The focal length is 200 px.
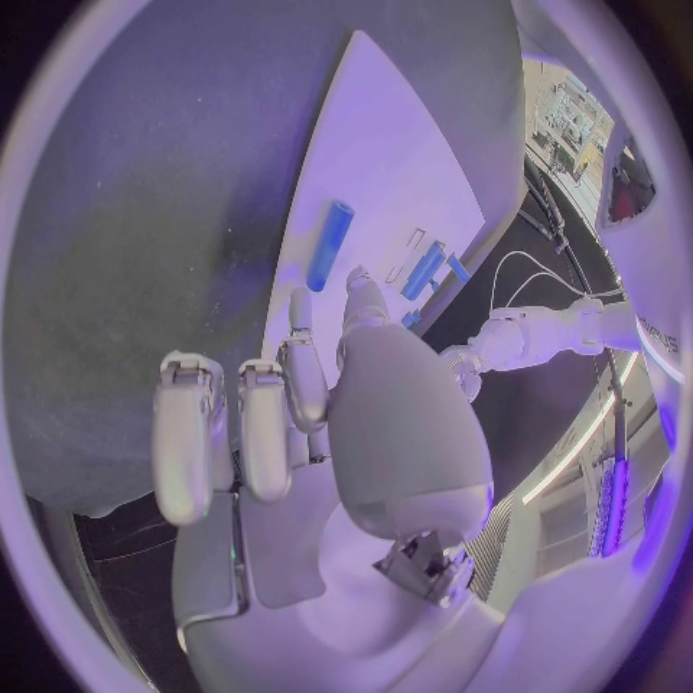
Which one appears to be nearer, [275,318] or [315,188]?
[315,188]

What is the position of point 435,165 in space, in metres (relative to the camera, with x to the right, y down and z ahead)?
(0.079, -0.120, 0.125)

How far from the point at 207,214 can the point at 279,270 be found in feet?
0.179

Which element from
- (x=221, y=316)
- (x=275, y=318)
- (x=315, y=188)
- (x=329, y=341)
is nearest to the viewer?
(x=315, y=188)

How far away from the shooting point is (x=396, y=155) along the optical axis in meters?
0.101

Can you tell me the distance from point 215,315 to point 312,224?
7.8cm

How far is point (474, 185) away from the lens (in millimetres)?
180

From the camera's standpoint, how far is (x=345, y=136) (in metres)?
0.078

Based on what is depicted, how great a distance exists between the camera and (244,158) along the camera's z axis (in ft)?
0.211

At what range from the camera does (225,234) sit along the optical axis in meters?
0.084

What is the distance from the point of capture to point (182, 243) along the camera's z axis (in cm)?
7.0

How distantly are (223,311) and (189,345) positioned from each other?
0.033 meters

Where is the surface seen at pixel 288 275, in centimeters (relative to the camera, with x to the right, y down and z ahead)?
(-3.5, -3.8, 12.6)

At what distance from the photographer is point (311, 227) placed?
0.110 m

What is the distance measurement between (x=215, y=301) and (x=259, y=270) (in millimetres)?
31

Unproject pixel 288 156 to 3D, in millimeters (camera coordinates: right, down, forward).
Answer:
(-25, -73, 76)

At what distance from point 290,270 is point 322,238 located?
29 mm

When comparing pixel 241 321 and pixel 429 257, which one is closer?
pixel 241 321

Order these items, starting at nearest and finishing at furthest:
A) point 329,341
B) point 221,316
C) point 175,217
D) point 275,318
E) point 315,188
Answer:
1. point 175,217
2. point 315,188
3. point 221,316
4. point 275,318
5. point 329,341

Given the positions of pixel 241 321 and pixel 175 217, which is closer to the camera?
pixel 175 217

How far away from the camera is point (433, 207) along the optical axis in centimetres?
16.5

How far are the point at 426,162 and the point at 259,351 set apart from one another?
0.637ft

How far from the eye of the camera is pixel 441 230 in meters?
0.208
